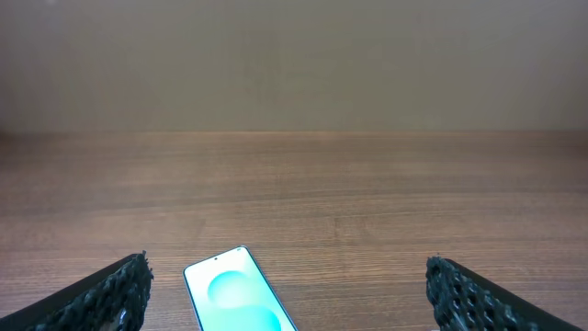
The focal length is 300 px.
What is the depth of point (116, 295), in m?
0.08
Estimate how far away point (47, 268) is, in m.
0.30
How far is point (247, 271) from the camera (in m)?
0.30
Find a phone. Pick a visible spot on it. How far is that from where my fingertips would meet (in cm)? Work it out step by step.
Where the fingertips would meet: at (291, 272), depth ≈ 9.5 cm
Phone: at (235, 302), depth ≈ 26.9 cm
Forward = object depth − fingertip depth = 26.9 − 9.5 = 17.4 cm
Right of the fingertips ≈ -5.2 cm
Down from the fingertips ≈ 9.0 cm
Straight-line distance = √(forward² + right² + down²) = √(17.4² + (-5.2)² + 9.0²) = 20.3 cm
